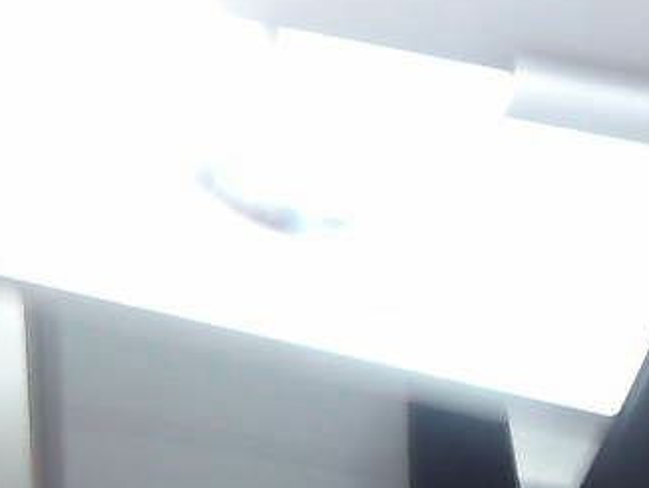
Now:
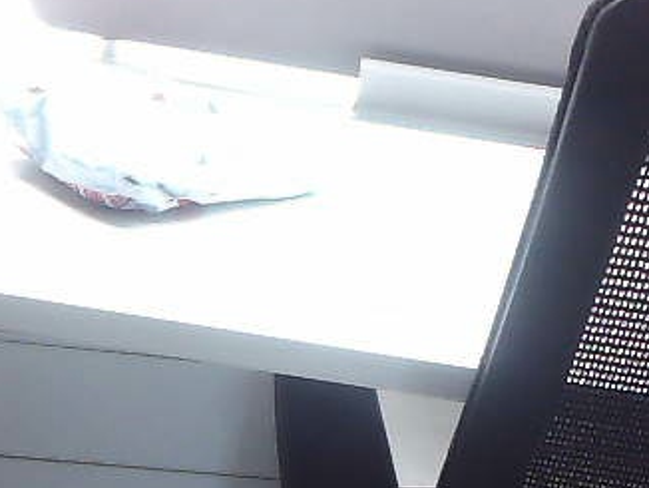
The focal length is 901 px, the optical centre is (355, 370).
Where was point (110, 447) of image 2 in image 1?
[251, 430]
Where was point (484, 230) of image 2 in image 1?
[629, 249]
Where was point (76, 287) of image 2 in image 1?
[239, 299]
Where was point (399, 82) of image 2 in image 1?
[551, 82]
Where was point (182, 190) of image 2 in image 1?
[337, 202]
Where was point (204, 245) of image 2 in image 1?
[354, 258]
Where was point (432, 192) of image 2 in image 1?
[578, 204]
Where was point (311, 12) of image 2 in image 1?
[468, 9]
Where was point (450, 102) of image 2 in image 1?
[603, 104]
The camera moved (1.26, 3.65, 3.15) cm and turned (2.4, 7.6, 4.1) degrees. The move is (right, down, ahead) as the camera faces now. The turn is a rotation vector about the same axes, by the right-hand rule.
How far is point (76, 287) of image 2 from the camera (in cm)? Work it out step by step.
Match in image 1: (239, 299)
Lens distortion: small
Corrected for the turn = (239, 299) rotated by (-2.4, -7.6, -4.1) degrees = (112, 349)
Disparity in y = 349 − 287 = 62 px
Pixels from centre = 349 − 370 = -21 px
Depth = (focal length × move down − pixels from centre × move ahead) ÷ disparity = (901 × 3.65 − (-21) × 3.15) ÷ 62 = (3288.65 − (-66.15)) ÷ 62 = 3354.8 ÷ 62 = 54.1 cm
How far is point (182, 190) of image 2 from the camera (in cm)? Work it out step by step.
Match in image 1: (337, 202)
Lens distortion: small
Corrected for the turn = (337, 202) rotated by (-2.4, -7.6, -4.1) degrees = (206, 245)
Disparity in y = 245 − 190 = 55 px
Pixels from centre = 245 − 370 = -125 px
Depth = (focal length × move down − pixels from centre × move ahead) ÷ disparity = (901 × 3.65 − (-125) × 3.15) ÷ 55 = (3288.65 − (-393.75)) ÷ 55 = 3682.4 ÷ 55 = 67.0 cm
